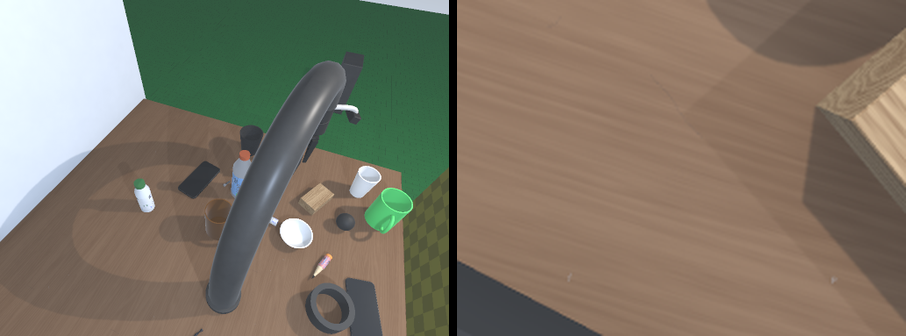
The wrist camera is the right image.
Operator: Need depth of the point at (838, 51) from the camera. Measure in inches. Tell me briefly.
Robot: The point at (838, 51) is at a depth of 9.9 inches.
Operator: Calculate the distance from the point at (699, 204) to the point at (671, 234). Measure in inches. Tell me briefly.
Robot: The distance from the point at (699, 204) to the point at (671, 234) is 0.5 inches.
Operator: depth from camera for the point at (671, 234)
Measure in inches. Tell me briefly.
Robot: In camera coordinates, the point at (671, 234) has a depth of 10.0 inches.
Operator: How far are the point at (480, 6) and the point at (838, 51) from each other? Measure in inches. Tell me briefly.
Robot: The distance of the point at (480, 6) from the point at (838, 51) is about 4.0 inches.
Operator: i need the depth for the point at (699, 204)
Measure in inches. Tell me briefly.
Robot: From the lens, the point at (699, 204) is about 10.0 inches away.
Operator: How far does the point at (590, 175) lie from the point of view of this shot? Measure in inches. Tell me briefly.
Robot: The estimated depth of the point at (590, 175) from the camera is 9.7 inches.
